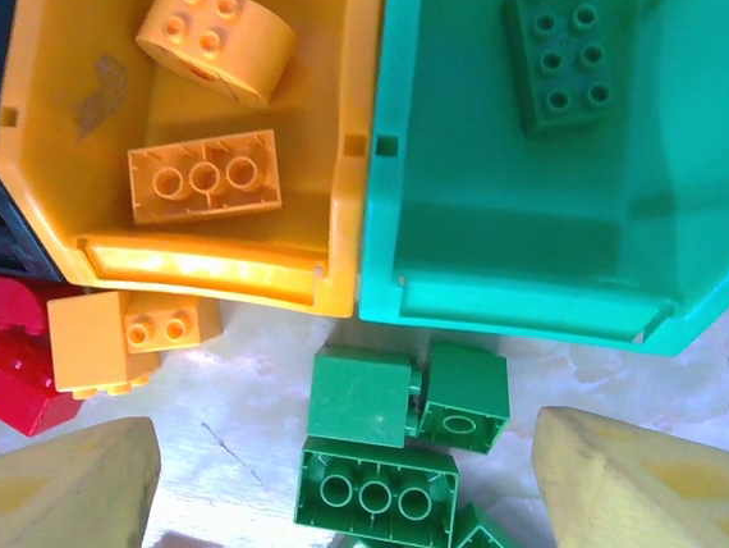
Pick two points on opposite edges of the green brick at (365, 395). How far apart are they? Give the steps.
Actual span ≈ 4.0 cm
Edge pixels: (312, 389), (413, 402)
Span in pixels = √((413 - 312)² + (402 - 389)²) = 102 px
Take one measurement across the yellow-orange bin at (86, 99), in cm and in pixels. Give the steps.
Actual span ≈ 12.2 cm
Edge pixels: (2, 91), (370, 125)
Span in pixels = √((370 - 2)² + (125 - 91)²) = 370 px
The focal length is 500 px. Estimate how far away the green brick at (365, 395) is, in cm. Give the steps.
Depth = focal length × actual span / span in pixels = 500 × 4.0 / 102 = 19.6 cm
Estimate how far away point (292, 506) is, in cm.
22.5
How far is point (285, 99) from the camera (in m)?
0.231
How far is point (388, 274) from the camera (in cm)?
17.2
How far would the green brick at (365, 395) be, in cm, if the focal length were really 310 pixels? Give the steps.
Depth = focal length × actual span / span in pixels = 310 × 4.0 / 102 = 12.2 cm
